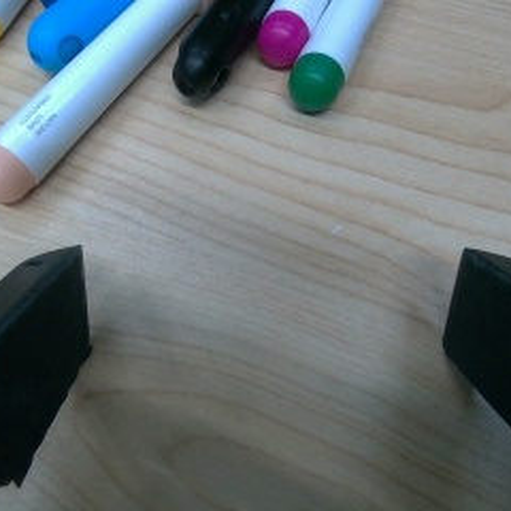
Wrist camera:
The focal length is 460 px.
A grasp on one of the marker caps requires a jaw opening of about 13 millimeters.
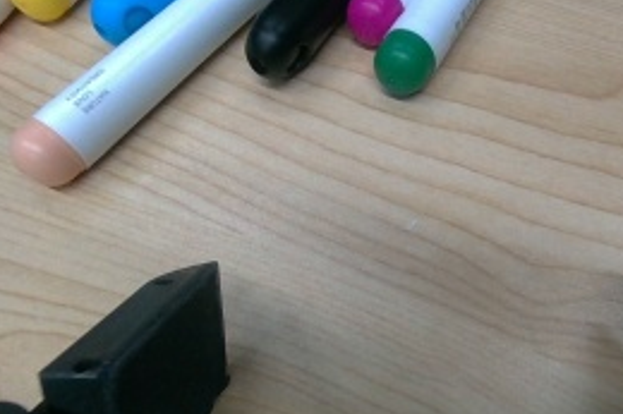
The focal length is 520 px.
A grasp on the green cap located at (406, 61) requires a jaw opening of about 15 millimeters.
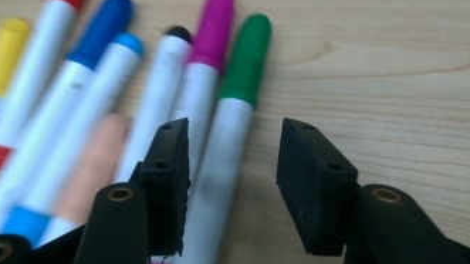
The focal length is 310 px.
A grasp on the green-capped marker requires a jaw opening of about 15 millimeters.
